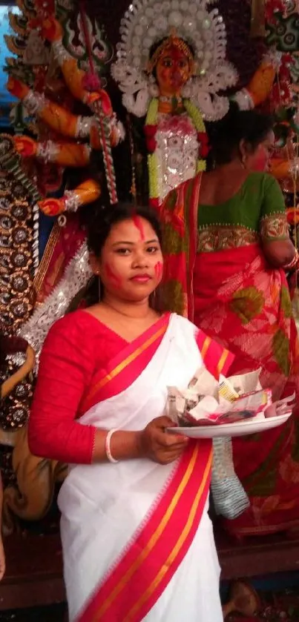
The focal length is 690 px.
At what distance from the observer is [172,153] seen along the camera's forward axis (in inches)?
110

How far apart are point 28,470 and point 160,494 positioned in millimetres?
1125

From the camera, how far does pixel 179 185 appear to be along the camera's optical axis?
2.59 meters

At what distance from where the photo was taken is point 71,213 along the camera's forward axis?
9.21 feet

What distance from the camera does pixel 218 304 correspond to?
251 centimetres

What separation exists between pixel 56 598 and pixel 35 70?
1.98m

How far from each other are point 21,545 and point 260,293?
1.24 m

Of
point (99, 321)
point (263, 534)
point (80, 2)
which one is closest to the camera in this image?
point (99, 321)

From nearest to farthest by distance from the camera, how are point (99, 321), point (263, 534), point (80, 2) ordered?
point (99, 321) → point (80, 2) → point (263, 534)

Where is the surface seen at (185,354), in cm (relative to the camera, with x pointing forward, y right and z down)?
(152, 8, 10)

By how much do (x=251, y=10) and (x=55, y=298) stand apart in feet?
4.88

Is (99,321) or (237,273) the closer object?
(99,321)

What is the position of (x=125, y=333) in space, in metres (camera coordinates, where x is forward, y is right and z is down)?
(1.50, -0.05, 0.05)

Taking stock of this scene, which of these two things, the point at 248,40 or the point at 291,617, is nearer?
the point at 291,617

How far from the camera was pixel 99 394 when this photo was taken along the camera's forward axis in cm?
144

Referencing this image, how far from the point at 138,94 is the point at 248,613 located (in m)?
1.99

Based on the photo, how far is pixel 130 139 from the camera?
2.83 meters

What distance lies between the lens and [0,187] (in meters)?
2.78

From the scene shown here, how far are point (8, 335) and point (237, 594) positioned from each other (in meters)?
1.27

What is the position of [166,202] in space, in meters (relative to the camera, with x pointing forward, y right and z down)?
(2.56, 0.06, -0.40)

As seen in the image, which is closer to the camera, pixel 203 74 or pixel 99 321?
pixel 99 321

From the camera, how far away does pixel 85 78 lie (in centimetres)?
255

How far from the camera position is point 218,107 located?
2.79 meters
